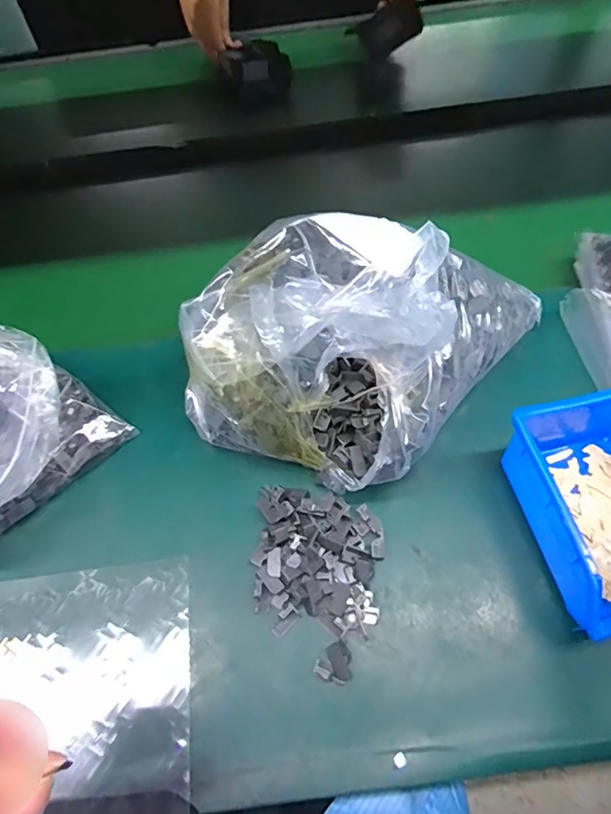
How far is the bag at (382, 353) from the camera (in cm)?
35.8
